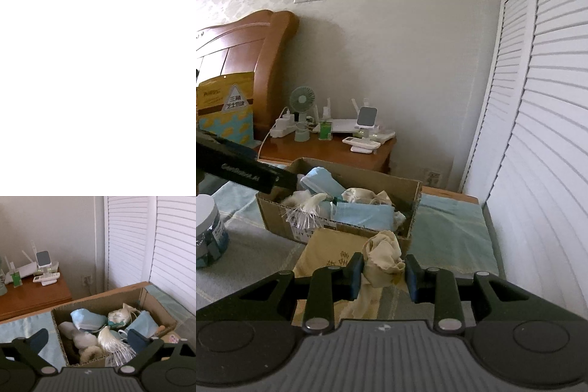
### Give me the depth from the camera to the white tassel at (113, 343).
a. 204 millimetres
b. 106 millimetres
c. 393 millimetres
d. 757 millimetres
a

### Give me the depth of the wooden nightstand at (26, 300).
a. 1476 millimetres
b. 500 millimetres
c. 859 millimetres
b

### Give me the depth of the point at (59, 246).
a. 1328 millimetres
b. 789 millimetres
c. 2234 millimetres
b

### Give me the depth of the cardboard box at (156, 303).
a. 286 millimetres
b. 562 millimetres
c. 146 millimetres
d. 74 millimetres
a

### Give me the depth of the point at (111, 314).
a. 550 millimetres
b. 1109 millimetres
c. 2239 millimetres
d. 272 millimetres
d

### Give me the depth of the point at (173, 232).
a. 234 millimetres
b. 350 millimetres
b

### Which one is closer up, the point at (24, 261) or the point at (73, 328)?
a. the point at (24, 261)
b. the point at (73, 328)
b

